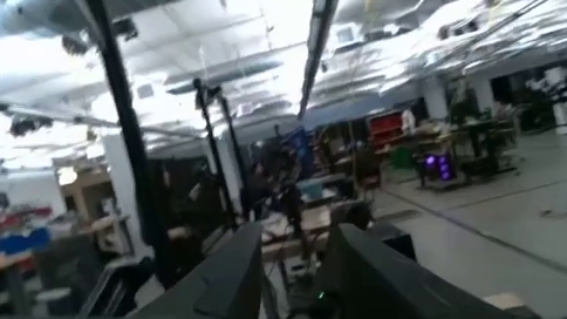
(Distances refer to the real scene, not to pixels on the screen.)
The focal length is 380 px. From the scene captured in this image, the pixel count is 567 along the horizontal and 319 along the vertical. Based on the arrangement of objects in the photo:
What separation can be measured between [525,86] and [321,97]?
3043 millimetres

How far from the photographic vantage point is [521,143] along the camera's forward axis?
6060 millimetres

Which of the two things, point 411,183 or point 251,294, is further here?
point 411,183

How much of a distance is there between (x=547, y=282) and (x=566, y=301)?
1.027ft

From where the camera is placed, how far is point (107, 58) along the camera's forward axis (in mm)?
737

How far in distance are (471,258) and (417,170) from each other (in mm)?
2751

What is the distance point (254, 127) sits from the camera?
511.3 cm

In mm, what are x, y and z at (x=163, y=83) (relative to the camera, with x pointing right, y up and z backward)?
(-1374, 860, -4348)

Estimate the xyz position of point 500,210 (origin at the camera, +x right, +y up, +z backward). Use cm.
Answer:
(242.7, -57.3, -434.2)

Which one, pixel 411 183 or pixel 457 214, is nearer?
pixel 457 214

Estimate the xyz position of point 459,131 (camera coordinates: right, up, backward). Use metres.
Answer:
(2.658, 0.412, -5.908)

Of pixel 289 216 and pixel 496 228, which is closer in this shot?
pixel 289 216

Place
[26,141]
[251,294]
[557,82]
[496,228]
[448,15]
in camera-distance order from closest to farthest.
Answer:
[251,294] → [496,228] → [26,141] → [448,15] → [557,82]

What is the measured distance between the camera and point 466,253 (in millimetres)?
3476

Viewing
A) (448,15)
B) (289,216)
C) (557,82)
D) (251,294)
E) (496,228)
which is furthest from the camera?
(557,82)

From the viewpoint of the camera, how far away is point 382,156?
5.88m

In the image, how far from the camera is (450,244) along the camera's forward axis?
380.5 centimetres

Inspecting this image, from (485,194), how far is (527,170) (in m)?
1.03

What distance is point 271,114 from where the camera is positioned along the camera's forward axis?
514.7cm

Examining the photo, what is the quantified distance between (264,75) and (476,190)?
3.27m

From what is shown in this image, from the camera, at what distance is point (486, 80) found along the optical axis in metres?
5.86

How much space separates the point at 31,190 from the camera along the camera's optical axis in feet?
14.35

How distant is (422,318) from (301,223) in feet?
7.53
